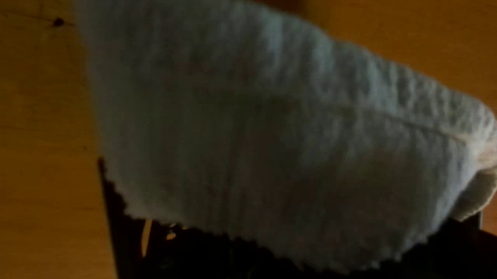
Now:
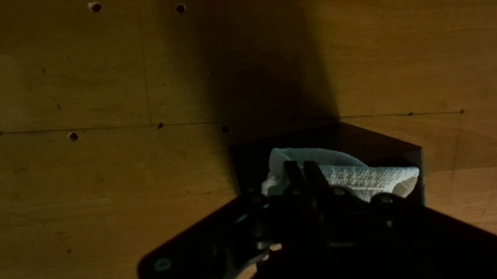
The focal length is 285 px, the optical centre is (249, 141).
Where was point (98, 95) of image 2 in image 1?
out of view
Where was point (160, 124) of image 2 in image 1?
[58, 20]
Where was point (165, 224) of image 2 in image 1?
[33, 197]
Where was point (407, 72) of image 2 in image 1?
[430, 46]
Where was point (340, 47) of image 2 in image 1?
out of view
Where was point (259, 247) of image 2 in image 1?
on the gripper
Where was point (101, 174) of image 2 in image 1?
out of view
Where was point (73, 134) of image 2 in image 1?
out of view
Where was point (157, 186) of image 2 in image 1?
[32, 127]
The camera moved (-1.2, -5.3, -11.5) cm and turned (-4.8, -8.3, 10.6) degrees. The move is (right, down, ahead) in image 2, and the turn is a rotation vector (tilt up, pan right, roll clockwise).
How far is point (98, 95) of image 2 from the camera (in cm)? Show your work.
In image 1: out of view, so can't triangulate
Depth by eye ~ 29.3 cm
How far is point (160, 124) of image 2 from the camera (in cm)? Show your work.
In image 1: (58, 20)
Lens distortion: small
Corrected for the turn = (58, 20) rotated by (4.8, 8.3, -10.6) degrees = (88, 35)
Shift in y = 35 - 124 = -89 px
Pixels from centre = 35 - 141 = -106 px
Depth = (focal length * move down - pixels from centre * move ahead) / shift = (285 * (-5.3) - (-106) * (-11.5)) / (-89) = (-1510.5 - 1219) / (-89) = -2729.5 / (-89) = 30.7 cm
